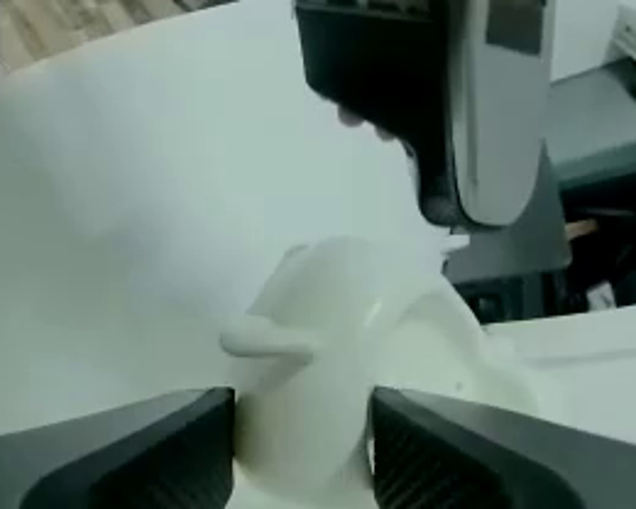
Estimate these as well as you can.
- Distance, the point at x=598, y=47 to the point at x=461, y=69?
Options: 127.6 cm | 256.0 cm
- 256.0 cm
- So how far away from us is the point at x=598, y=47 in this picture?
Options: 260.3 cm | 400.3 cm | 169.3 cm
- 169.3 cm
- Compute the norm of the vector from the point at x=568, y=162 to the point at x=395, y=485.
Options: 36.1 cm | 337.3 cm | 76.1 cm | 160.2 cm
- 160.2 cm
